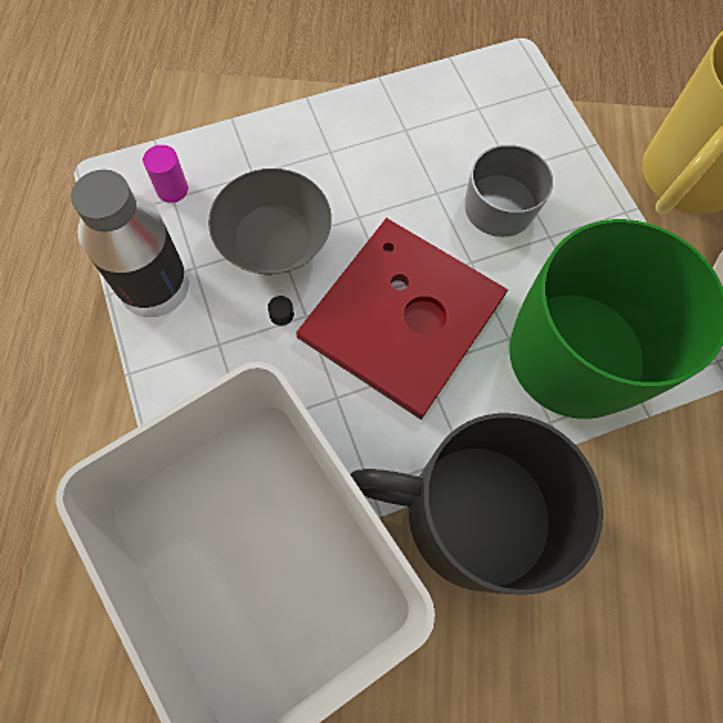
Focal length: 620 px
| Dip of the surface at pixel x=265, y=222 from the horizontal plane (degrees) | 0 deg |
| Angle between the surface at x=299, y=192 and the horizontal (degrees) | 58 deg |
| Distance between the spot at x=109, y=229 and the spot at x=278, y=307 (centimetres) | 11.6 cm |
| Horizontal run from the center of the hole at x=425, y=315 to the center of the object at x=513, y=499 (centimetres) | 12.8 cm |
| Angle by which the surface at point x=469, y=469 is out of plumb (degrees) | 90 deg |
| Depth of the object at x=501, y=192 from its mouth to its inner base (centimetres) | 2.9 cm |
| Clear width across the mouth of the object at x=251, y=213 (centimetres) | 7.8 cm |
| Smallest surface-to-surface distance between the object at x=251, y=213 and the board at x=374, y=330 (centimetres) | 2.2 cm |
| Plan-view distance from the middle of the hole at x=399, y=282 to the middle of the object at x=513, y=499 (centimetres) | 15.5 cm |
